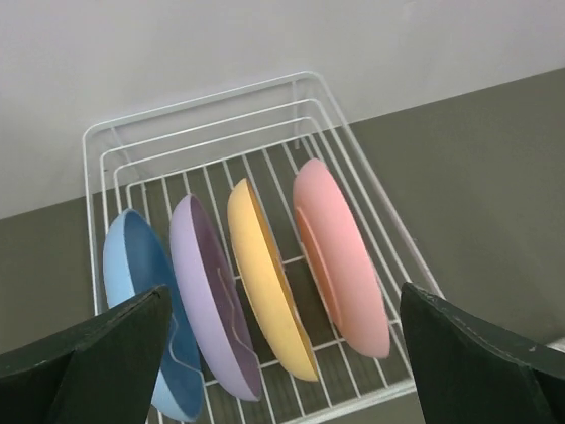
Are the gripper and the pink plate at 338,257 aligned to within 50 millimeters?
No
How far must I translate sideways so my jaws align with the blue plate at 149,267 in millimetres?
Left: 137 millimeters
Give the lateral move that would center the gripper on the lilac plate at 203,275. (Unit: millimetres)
Left: 57 millimeters
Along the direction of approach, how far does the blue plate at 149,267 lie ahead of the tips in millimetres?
156 millimeters
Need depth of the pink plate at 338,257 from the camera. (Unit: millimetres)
306 millimeters
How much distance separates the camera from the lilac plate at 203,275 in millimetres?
280 millimeters
